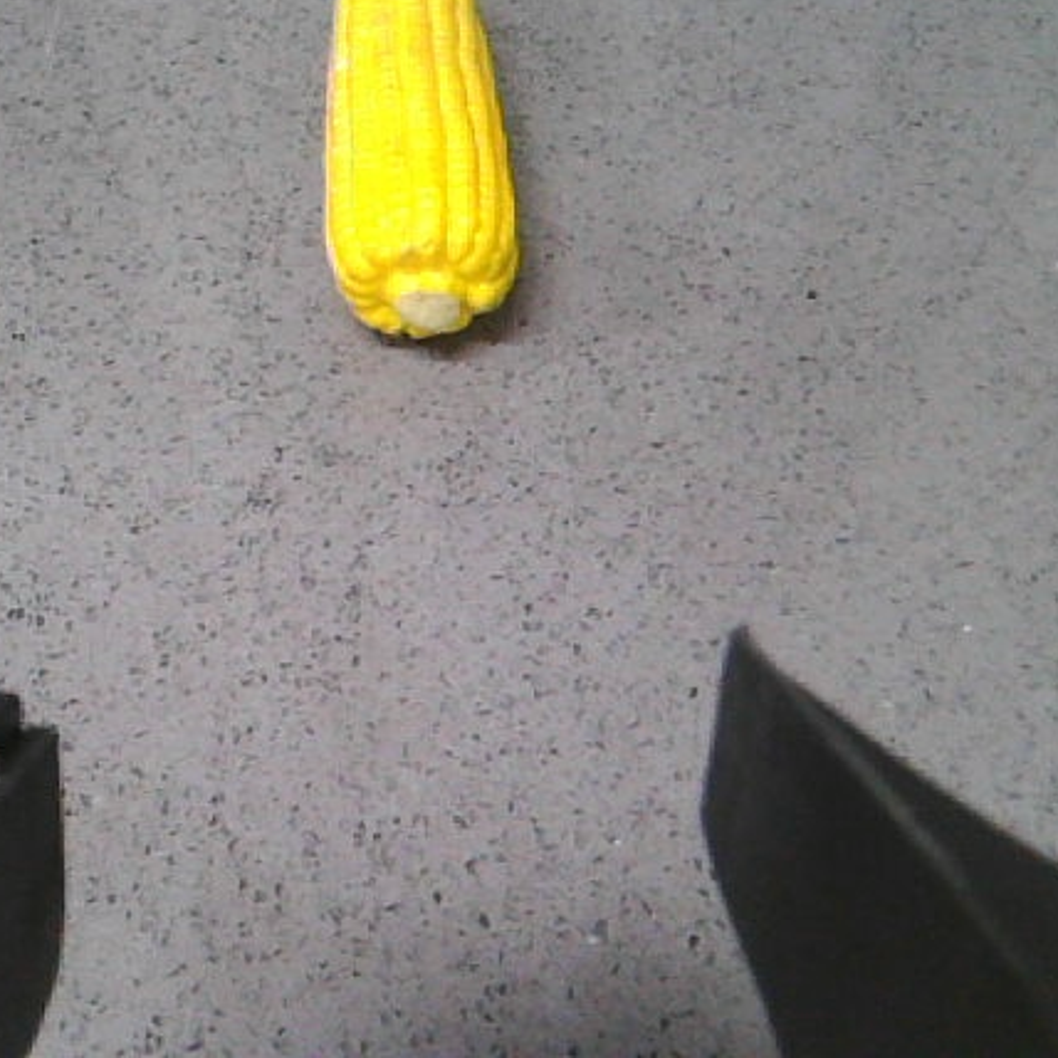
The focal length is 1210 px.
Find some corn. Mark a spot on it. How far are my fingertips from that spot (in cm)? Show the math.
Where the fingertips would meet: pixel (384, 770), depth ≈ 11.7 cm
Corn: pixel (416, 119), depth ≈ 32.8 cm
Forward = object depth − fingertip depth = 32.8 − 11.7 = 21.1 cm
Right of the fingertips ≈ 1.4 cm
Down from the fingertips ≈ -11.7 cm
Distance = √(forward² + right² + down²) = √(21.1² + 1.4² + (-11.7)²) = 24.2 cm
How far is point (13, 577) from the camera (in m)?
0.30
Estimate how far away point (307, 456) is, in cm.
31.7
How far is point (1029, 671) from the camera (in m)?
0.28
